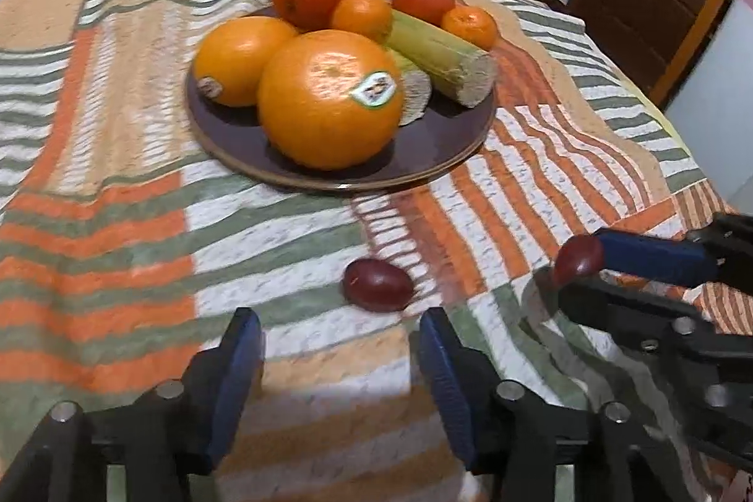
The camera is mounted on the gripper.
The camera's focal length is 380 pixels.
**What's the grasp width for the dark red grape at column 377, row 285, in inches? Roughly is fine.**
about 1 inch

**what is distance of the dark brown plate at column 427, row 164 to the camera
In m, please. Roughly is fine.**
about 0.18 metres

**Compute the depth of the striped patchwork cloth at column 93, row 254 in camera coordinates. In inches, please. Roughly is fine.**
about 6 inches

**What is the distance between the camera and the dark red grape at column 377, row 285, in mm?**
about 139 millimetres

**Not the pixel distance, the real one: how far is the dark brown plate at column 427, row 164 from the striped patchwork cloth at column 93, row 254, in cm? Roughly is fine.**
about 17 centimetres

